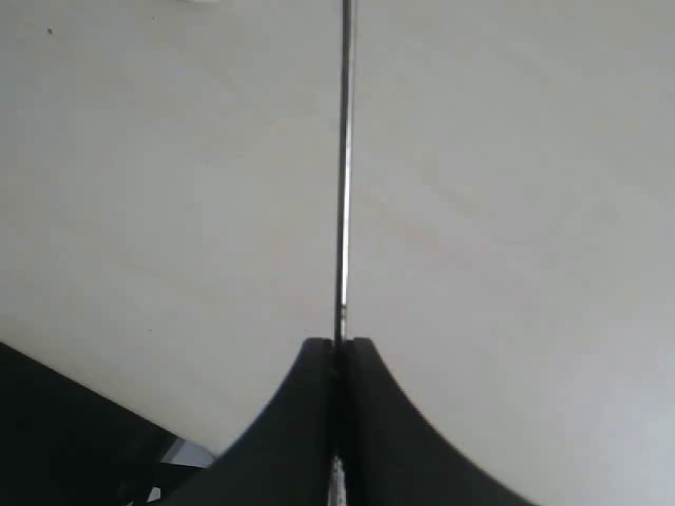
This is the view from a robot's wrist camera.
[request] For this photo, is the skewer @ (x=343, y=158) or the spot at (x=389, y=443) closer to the camera? Use a full sentence.
[reply] Comparing the skewer @ (x=343, y=158) with the spot at (x=389, y=443), the nearer to the camera is the spot at (x=389, y=443).
[request] does the spot at (x=122, y=402) exceed 20 inches in distance from the camera
[reply] no
[request] For this image, determine the depth of the spot at (x=174, y=18). I need it in inches. Use a full sentence.
[reply] The estimated depth of the spot at (x=174, y=18) from the camera is 11.9 inches.
[request] how far between the skewer @ (x=343, y=158) and the spot at (x=122, y=402)
I need it in inches. Use a full sentence.
[reply] The skewer @ (x=343, y=158) and the spot at (x=122, y=402) sit about 7.5 inches from each other.
[request] the depth at the spot at (x=46, y=337) in inches? Use a full sentence.
[reply] The range from the camera to the spot at (x=46, y=337) is 11.8 inches.
[request] From where this photo was taken, how far away is the spot at (x=578, y=35) in inches? Use a full sentence.
[reply] The camera is separated from the spot at (x=578, y=35) by 12.4 inches.
[request] Tell me the distance between the spot at (x=150, y=277) and the spot at (x=389, y=443). I need it in inches. Use a full sentence.
[reply] A straight line from the spot at (x=150, y=277) to the spot at (x=389, y=443) would be 10.0 inches long.
